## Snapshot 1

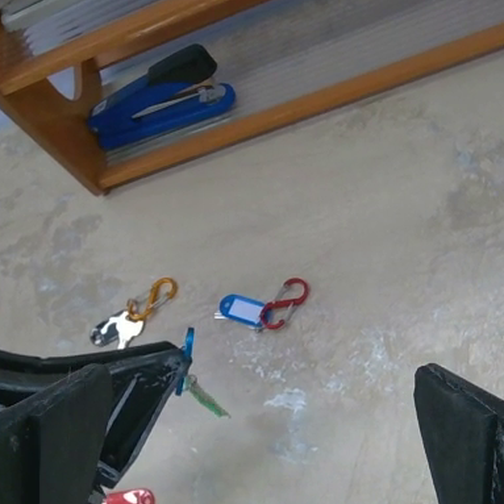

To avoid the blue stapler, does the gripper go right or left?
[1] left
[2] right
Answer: 2
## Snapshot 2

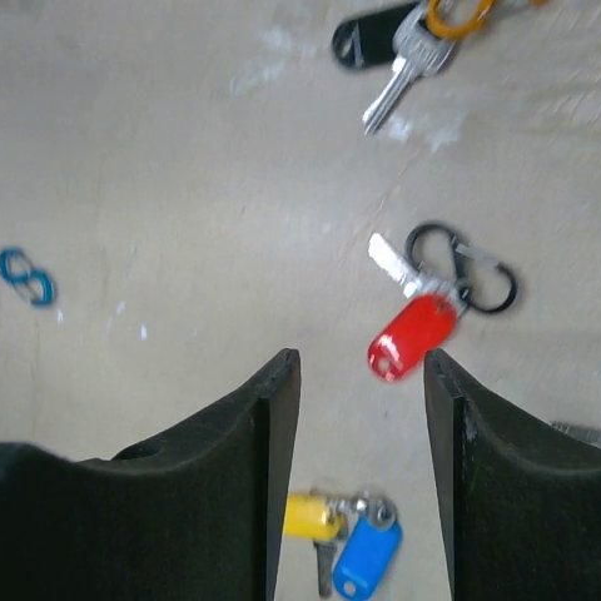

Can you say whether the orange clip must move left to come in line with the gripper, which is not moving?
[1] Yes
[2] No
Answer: 1
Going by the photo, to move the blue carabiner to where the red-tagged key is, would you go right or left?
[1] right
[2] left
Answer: 1
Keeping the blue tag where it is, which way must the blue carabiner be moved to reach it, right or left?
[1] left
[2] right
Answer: 2
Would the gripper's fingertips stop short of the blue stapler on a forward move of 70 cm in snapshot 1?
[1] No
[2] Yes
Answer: 1
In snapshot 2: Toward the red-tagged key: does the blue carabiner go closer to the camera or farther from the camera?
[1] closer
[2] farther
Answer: 1
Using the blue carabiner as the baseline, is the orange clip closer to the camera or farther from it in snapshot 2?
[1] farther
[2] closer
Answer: 2
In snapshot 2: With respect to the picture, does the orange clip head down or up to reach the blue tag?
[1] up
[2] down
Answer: 2
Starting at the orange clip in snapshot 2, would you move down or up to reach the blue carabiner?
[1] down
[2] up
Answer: 1
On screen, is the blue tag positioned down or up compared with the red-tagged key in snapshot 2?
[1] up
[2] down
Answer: 2
